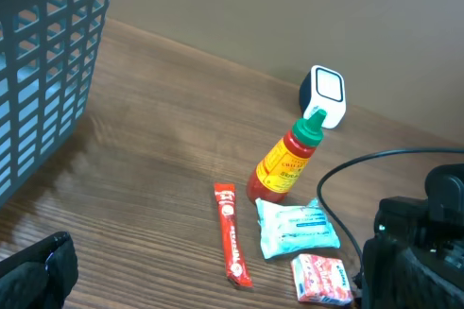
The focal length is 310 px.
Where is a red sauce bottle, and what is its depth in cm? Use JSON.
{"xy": [279, 168], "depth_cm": 43.0}
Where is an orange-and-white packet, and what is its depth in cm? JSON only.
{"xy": [237, 274], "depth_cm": 37.9}
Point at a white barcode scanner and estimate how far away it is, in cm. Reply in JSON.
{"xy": [321, 90], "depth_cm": 68.4}
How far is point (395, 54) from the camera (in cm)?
74.0
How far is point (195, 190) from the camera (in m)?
0.46
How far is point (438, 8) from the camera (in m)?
0.66
